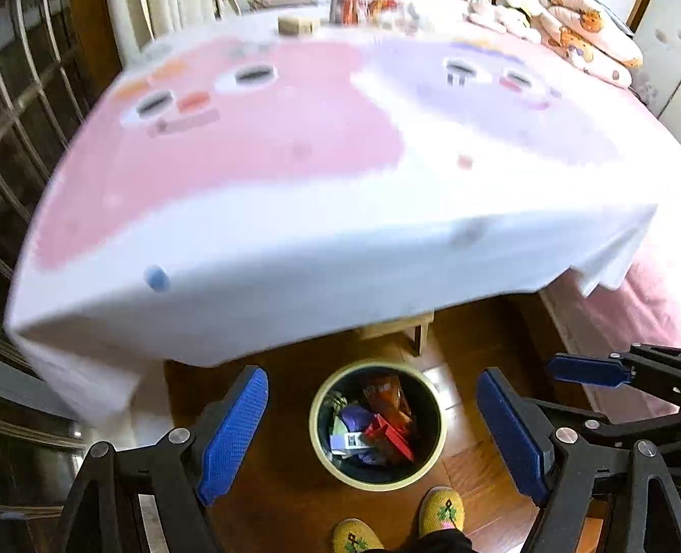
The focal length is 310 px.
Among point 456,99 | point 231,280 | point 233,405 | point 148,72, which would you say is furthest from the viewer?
point 148,72

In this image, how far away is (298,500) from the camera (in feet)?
2.023

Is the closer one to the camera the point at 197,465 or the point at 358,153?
the point at 197,465

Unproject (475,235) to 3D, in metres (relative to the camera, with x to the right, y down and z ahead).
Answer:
(0.095, -0.030, 0.206)

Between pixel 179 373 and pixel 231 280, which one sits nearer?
pixel 231 280

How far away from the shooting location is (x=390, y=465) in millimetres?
563

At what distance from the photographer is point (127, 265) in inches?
6.93

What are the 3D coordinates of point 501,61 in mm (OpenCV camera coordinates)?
(248, -353, 367)

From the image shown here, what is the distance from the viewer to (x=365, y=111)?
0.823 feet

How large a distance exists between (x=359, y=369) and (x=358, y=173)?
1.428 ft

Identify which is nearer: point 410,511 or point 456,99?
point 456,99

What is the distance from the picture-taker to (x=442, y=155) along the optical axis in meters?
0.223

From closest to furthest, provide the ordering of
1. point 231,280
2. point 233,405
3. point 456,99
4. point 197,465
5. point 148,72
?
point 197,465 < point 233,405 < point 231,280 < point 456,99 < point 148,72

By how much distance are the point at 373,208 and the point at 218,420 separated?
0.154 meters

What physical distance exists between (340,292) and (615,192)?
302 millimetres

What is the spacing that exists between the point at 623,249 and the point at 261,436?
0.834 meters

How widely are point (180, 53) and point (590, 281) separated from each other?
747 mm

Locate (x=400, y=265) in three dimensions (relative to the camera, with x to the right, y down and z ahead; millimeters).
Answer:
(42, -8, 216)

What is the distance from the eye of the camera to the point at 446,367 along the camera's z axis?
2.676 feet

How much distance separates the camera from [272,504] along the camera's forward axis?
1.986 feet

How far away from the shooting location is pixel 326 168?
0.700ft

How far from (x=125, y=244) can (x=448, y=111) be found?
0.298 metres

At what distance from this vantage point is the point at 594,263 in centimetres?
32.5
